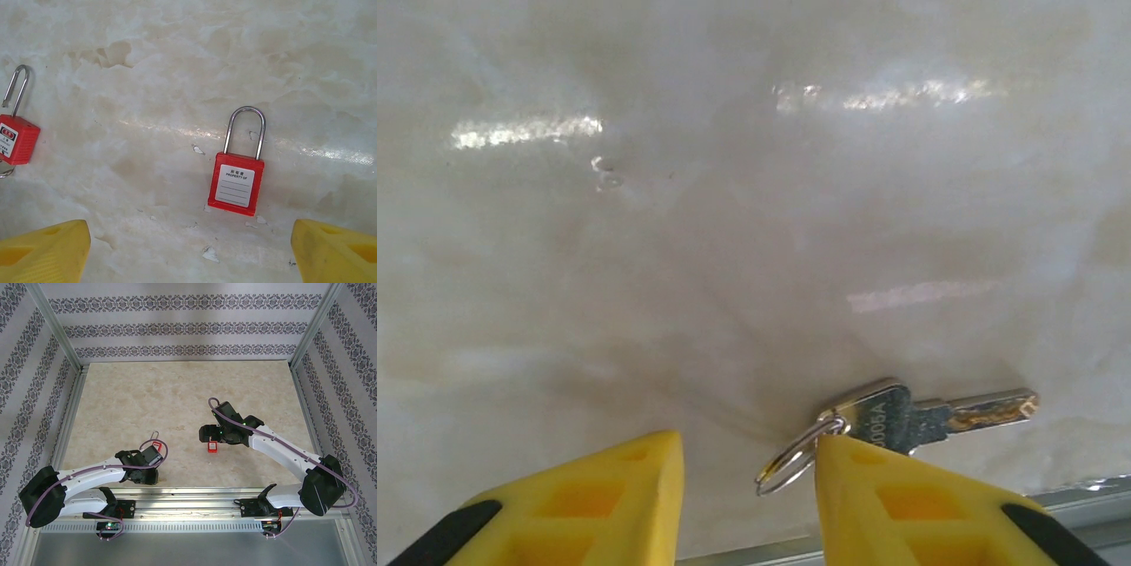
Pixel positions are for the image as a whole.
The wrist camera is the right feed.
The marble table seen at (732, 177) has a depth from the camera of 8.2 centimetres.
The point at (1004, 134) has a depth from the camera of 8.5 centimetres.
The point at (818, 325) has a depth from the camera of 9.3 centimetres.
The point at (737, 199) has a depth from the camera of 8.3 centimetres.
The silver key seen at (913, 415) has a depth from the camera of 10.1 centimetres.
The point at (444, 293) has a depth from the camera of 8.2 centimetres.
